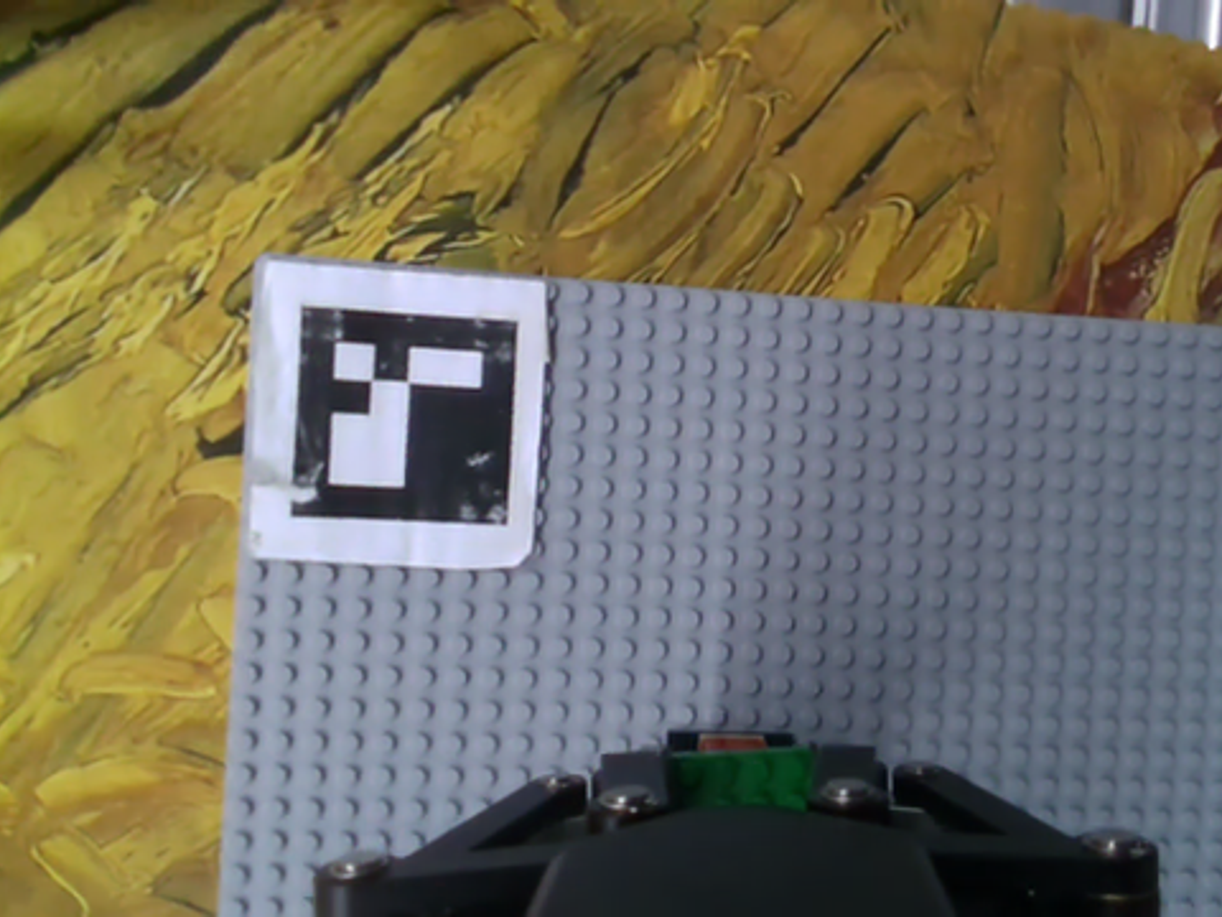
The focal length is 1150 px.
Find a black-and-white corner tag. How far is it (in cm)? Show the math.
Position in the image: (398, 347)
Edge pixels: (385, 565), (403, 268)
Size in pixels = √((403 - 385)² + (565 - 268)²) = 298 px
Actual size ≈ 7.1 cm
Distance from the camera = focal length · actual size / size in pixels = 1150 · 7.1 / 298 = 27.4 cm
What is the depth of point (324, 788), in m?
0.276
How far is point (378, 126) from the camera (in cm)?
27.6
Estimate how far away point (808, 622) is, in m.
0.291
